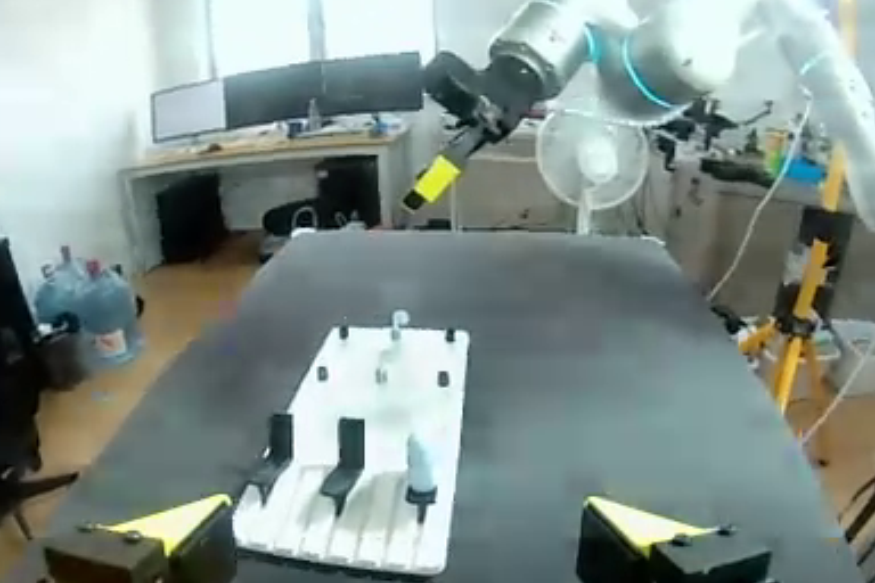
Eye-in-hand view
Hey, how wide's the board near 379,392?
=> 15.3 centimetres
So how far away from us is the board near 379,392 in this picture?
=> 44.8 centimetres
